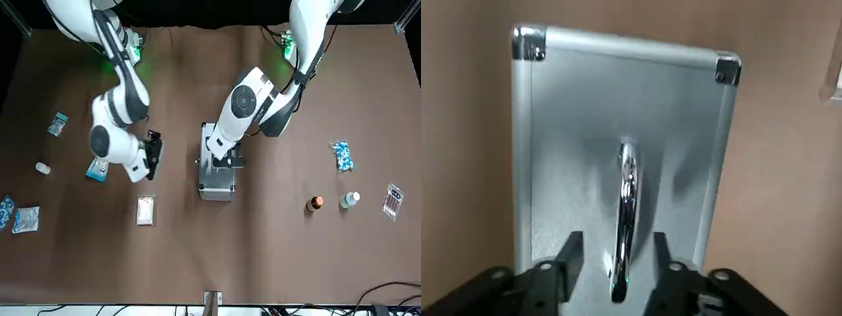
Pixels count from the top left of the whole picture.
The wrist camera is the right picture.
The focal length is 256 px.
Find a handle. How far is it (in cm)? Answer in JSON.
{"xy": [625, 192], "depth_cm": 14.8}
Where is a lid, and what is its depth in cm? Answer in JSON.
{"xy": [566, 131], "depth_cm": 16.2}
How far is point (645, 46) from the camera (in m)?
0.15
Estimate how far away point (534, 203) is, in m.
0.17
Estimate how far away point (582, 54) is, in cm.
15.1
